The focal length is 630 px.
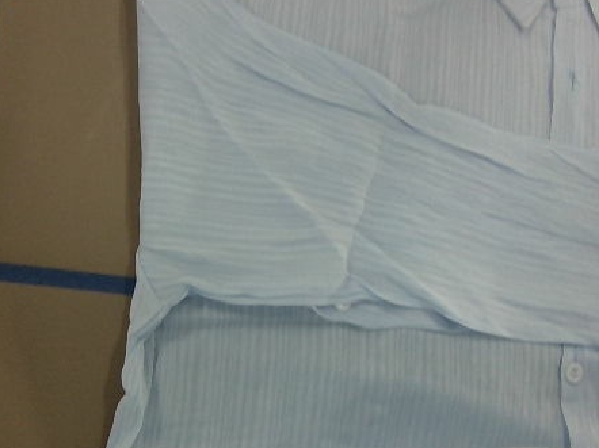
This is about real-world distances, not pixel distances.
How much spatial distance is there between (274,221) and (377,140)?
0.276 feet

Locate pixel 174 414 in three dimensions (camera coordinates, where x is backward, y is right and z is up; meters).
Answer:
(-0.329, -0.067, -0.103)

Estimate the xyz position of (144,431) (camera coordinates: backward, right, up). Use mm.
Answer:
(-324, -82, -110)

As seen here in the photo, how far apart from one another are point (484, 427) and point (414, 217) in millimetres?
130

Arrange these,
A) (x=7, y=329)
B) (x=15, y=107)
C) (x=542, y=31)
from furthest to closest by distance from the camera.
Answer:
(x=542, y=31) → (x=15, y=107) → (x=7, y=329)

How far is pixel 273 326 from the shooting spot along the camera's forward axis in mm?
353

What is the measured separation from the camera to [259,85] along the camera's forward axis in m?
0.38

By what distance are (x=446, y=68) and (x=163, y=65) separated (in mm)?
181

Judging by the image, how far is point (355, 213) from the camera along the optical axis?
0.38 m

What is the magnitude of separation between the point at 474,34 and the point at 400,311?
194 mm

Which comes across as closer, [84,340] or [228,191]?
[84,340]

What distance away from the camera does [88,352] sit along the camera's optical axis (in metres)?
0.33

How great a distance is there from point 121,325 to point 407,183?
0.623ft

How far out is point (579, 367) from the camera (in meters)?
0.39

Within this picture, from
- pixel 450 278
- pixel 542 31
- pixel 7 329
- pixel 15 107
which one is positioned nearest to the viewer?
pixel 7 329

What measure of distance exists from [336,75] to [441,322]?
6.44 inches

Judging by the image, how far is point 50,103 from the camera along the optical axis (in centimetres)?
35.1

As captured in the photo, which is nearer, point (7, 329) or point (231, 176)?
point (7, 329)

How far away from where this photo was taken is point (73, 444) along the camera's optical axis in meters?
0.32

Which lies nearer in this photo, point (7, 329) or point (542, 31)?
point (7, 329)

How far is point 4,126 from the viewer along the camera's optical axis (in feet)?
1.12

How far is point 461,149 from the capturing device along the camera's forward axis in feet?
1.34

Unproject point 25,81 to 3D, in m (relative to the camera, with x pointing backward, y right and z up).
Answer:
(-0.350, -0.154, 0.080)
